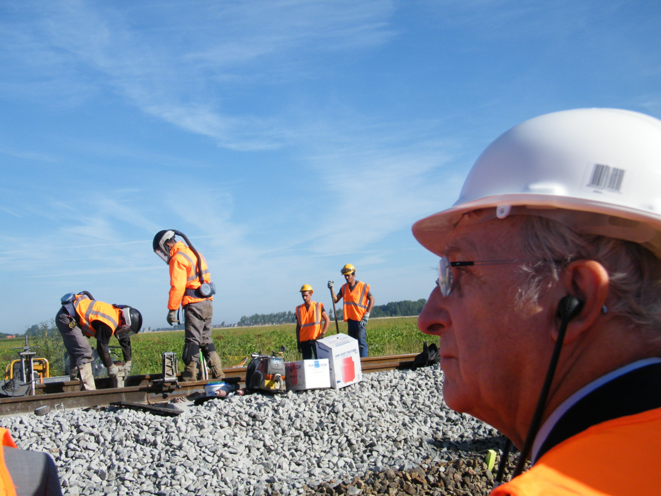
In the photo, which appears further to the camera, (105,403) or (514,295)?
(105,403)

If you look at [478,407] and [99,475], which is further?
[99,475]

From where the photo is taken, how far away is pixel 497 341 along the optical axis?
48.4 inches

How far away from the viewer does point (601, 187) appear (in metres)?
1.16

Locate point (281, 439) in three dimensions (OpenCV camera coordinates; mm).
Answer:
(-570, 2242, 6004)

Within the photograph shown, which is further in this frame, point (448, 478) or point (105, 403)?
point (105, 403)

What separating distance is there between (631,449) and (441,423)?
6.14 metres

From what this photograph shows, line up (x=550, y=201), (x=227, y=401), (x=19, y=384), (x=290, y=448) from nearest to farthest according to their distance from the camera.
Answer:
(x=550, y=201)
(x=290, y=448)
(x=227, y=401)
(x=19, y=384)

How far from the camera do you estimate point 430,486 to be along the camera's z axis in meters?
4.58

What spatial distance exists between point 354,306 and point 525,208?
1107 cm

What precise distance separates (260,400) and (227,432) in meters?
1.12

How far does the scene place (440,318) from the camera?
4.61ft

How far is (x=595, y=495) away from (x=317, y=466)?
5.02 metres

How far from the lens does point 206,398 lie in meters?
7.69

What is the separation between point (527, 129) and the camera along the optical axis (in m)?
1.30

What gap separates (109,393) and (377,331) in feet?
89.8

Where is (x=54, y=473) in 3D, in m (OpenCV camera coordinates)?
(-0.86, 0.70, 1.59)

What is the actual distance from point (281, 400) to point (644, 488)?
656 centimetres

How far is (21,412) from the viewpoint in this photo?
26.1 ft

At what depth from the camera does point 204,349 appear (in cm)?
957

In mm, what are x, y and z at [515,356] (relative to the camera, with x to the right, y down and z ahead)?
(437, 256, 1207)

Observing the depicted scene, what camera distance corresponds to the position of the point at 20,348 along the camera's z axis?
394 inches

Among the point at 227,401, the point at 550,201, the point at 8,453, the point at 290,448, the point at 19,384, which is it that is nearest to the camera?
the point at 550,201
